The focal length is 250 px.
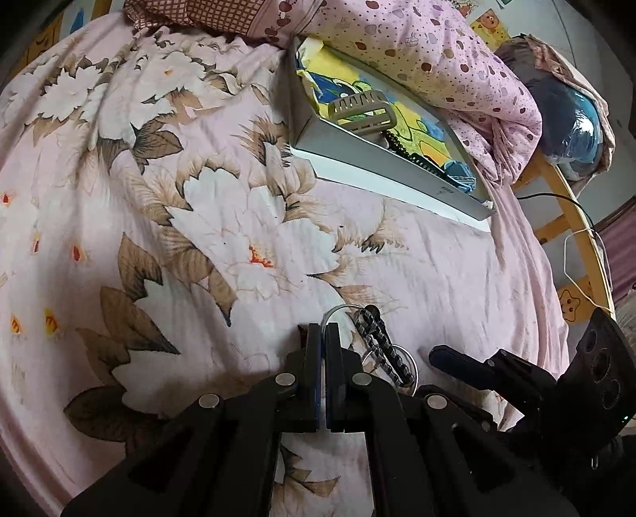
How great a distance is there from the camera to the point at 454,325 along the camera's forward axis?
0.618 ft

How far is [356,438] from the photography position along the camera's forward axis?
104mm

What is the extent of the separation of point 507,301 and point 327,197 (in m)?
0.31

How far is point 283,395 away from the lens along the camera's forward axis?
0.235ft

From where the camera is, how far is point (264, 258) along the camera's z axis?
12.7 centimetres

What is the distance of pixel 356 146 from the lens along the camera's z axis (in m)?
0.18

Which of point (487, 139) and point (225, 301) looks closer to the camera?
point (225, 301)

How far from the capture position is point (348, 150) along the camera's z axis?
0.18m

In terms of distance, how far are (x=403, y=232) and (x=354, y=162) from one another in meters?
0.07

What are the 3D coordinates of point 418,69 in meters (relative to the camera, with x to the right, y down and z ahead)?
(0.157, -0.314, 0.266)

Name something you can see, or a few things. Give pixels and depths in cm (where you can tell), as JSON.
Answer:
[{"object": "dark chain", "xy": [382, 346]}, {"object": "beige hair clip", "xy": [364, 109], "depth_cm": 17.7}, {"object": "grey box", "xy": [383, 171], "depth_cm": 21.5}, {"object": "white cable", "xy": [565, 254]}]

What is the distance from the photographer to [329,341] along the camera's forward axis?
106 mm

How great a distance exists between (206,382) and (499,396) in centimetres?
28.5

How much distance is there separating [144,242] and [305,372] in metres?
0.09

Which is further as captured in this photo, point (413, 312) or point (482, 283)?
point (482, 283)

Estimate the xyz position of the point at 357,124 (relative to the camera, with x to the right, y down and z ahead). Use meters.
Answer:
(0.036, -0.135, 0.199)

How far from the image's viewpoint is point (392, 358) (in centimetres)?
13.4

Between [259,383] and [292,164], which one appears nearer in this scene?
[259,383]
